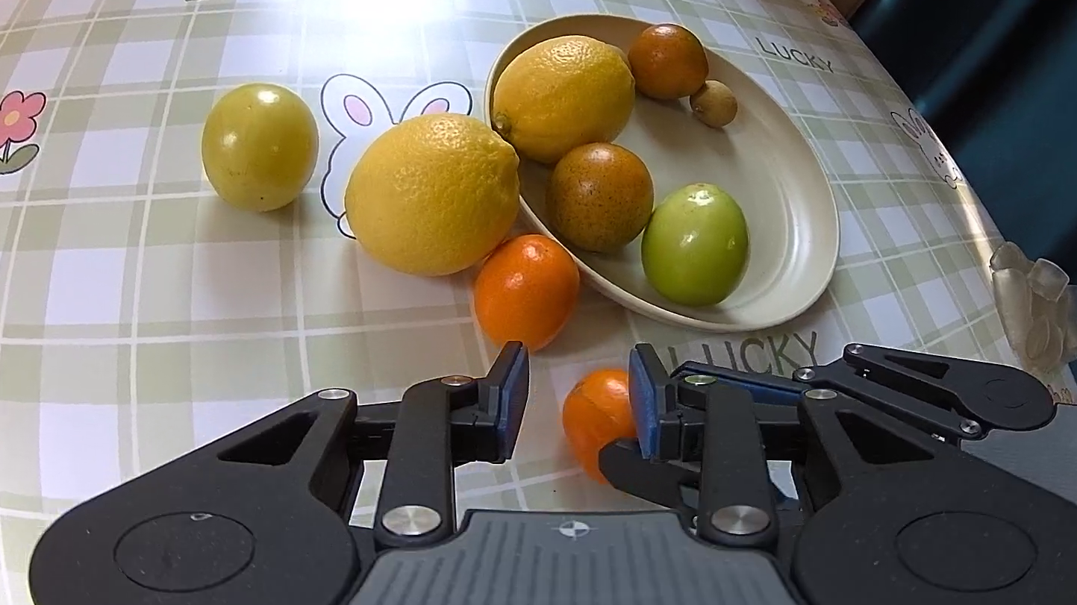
**Does the left side of the frame lie nearer to the yellow-green fruit at (259,146) than the right side does? Format: JSON**
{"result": "yes"}

**If this photo were rotated a quarter turn counterclockwise, would the yellow-green fruit at (259,146) end up below or above the lemon at (431,195)? Format: JSON**
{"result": "below"}

